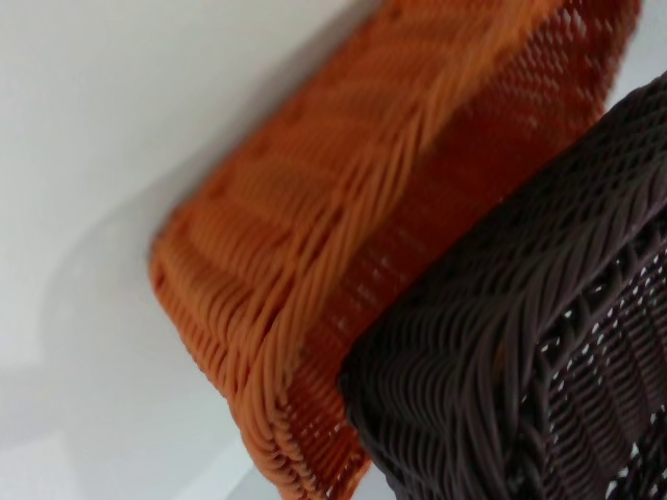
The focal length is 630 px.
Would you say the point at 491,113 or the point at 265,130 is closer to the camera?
the point at 265,130

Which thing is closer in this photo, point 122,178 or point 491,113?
point 122,178

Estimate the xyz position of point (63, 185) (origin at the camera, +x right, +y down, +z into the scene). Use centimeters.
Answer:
(-9.6, -2.3, 22.0)

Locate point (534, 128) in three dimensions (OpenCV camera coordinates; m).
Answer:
(0.117, -0.074, 0.384)

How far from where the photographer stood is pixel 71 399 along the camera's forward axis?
0.911 feet

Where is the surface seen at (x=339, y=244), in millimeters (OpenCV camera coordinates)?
(0, -2, 199)

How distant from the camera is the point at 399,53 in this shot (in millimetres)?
258

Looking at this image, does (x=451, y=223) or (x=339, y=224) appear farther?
(x=451, y=223)

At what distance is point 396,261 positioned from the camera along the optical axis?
370 mm

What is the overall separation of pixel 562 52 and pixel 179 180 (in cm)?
23.0

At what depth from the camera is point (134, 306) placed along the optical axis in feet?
0.917

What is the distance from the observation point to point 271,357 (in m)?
0.192

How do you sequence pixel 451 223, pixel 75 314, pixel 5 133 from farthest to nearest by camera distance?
pixel 451 223
pixel 75 314
pixel 5 133

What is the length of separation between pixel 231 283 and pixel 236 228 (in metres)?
0.026

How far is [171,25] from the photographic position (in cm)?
22.4

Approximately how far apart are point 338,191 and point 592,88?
22.4cm

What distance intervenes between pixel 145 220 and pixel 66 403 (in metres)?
0.089

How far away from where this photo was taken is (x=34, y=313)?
0.238 m

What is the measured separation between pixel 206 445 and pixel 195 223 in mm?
193

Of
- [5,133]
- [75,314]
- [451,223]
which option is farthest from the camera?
[451,223]

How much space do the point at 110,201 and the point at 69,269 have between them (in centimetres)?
3.0

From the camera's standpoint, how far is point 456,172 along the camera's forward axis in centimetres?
39.0

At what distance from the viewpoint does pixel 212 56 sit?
0.807ft
